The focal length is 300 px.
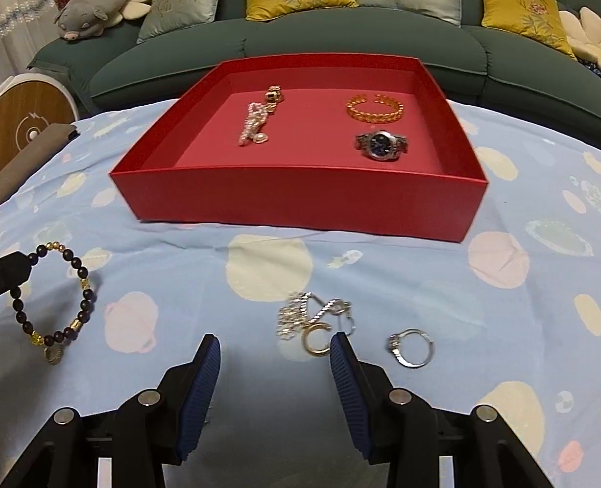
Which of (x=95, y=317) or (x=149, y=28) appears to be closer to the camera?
(x=95, y=317)

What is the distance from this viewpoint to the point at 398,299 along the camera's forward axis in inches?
6.04

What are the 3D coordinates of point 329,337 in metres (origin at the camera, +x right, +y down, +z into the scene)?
(0.015, 0.046, 0.145)

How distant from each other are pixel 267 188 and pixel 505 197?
184 mm

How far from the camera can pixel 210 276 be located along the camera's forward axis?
0.175 metres

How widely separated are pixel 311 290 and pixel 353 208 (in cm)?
5.1

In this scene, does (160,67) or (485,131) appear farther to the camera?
(160,67)

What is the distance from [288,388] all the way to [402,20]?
101.0cm

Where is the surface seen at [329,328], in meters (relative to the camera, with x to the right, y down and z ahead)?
(0.015, 0.042, 0.148)

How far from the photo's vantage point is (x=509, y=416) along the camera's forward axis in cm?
10.4

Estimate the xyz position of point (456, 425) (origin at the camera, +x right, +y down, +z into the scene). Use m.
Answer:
(0.048, 0.052, 0.069)

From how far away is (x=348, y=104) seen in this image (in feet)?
0.937

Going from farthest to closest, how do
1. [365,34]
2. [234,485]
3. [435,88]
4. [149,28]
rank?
[149,28] → [365,34] → [435,88] → [234,485]

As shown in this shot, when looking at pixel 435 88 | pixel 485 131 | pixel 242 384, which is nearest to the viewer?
pixel 242 384

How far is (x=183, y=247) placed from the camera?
19.0 cm

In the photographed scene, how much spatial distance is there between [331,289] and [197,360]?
0.086m

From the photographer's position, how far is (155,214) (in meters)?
0.202

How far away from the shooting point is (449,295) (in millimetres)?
152

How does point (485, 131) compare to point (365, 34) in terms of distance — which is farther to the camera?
point (365, 34)

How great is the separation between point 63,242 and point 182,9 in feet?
4.086

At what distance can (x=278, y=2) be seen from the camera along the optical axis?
85.2 cm

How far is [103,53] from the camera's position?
2.938 ft

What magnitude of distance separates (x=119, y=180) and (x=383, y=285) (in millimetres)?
183
